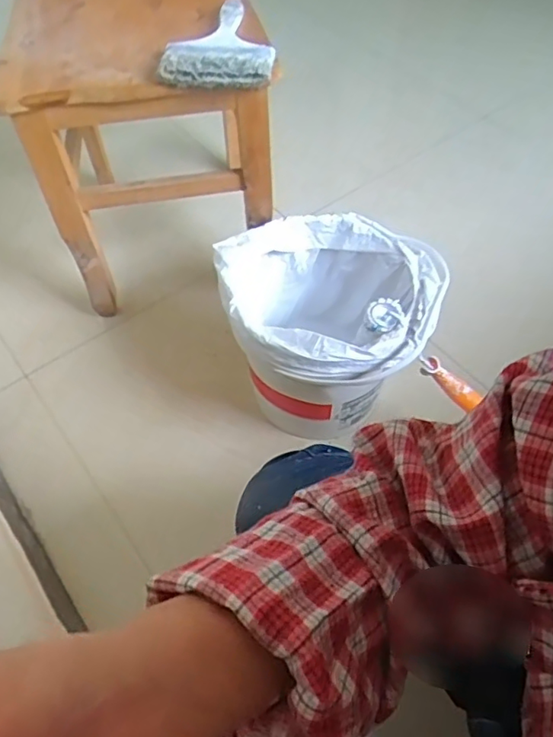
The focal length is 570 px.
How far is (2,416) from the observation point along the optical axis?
902 millimetres

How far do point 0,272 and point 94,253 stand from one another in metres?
0.285

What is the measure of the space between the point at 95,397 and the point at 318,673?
2.523 feet

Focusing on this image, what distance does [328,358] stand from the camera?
67.3cm

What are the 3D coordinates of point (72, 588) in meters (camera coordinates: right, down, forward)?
(-0.272, 0.294, 0.760)

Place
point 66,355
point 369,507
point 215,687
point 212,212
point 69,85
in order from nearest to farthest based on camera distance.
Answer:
point 215,687, point 369,507, point 69,85, point 66,355, point 212,212

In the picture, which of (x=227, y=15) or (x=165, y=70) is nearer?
(x=165, y=70)

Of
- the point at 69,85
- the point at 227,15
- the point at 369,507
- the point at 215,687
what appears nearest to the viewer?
the point at 215,687

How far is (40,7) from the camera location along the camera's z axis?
771 mm

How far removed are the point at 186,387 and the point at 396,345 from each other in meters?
0.382

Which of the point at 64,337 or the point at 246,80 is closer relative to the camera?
the point at 246,80

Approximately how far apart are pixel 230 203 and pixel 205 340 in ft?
1.008

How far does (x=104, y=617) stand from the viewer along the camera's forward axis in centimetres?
74.1

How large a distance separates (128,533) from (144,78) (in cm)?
59.9

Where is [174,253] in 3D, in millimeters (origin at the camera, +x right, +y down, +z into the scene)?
(-200, -226, 1123)

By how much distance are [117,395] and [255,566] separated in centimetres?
72.4

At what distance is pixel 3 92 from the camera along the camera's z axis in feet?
2.199

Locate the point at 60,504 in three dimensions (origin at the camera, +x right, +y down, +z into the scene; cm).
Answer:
(-31.1, 19.6, 82.1)

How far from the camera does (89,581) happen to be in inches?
30.18

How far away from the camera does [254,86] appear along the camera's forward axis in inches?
27.01

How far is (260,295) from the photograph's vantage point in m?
0.883

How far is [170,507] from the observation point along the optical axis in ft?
2.699

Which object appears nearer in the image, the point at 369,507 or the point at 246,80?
the point at 369,507
